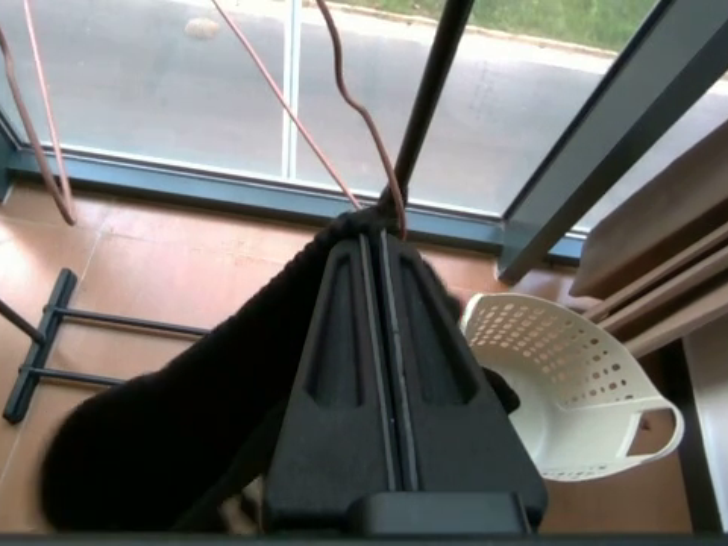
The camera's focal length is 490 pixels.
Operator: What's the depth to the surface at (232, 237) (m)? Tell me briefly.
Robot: Looks like 1.40 meters.
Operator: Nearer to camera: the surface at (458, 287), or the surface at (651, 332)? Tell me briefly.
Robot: It's the surface at (651, 332).
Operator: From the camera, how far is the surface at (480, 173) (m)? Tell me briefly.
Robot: Roughly 1.34 meters from the viewpoint.
